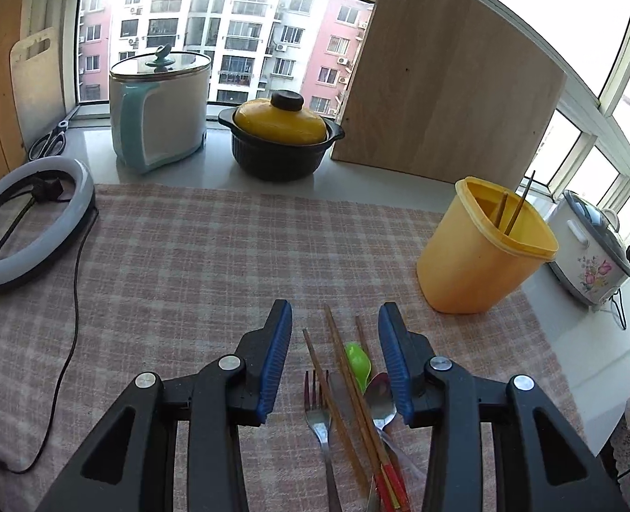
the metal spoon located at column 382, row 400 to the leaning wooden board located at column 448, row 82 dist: 0.536 metres
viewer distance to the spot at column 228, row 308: 0.271 metres
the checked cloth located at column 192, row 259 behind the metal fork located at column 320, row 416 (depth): 0.073 metres
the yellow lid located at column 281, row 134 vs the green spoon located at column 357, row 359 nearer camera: the green spoon
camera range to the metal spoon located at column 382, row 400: 0.228 metres
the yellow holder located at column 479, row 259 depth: 0.253 metres
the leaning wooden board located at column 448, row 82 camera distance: 0.427 metres
